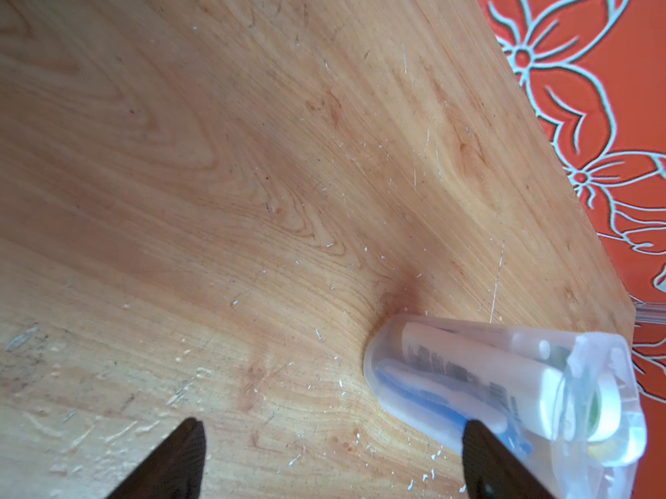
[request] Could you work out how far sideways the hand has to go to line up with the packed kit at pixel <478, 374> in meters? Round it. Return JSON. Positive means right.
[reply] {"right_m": 0.08}
